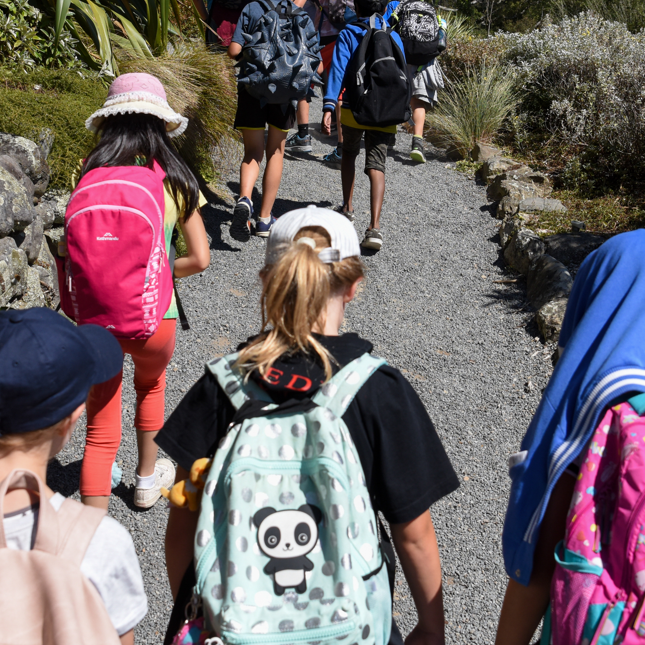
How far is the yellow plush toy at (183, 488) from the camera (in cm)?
168.4
